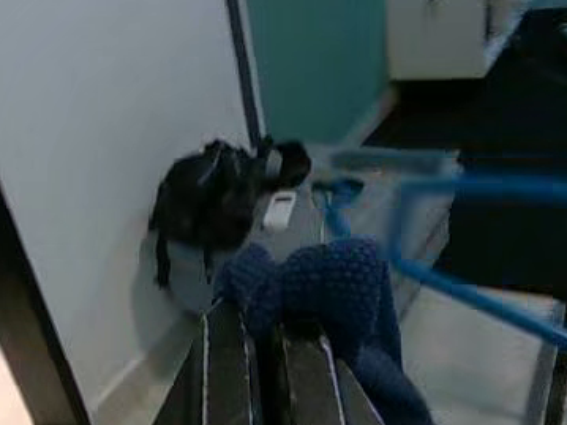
How far into the scene is point (32, 400), counting from the camera? In millimeters, please. Return JSON.
Answer:
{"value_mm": 1152}
How far into the scene is point (223, 392), counting from the camera? In millimeters, please. Return JSON.
Answer:
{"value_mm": 78}
How far into the scene is point (277, 231), counting from the camera? In millimeters, please. Return JSON.
Answer:
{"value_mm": 1158}
How far into the scene is point (41, 315), counting from the camera? In millimeters, please. Return JSON.
Answer:
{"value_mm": 1026}
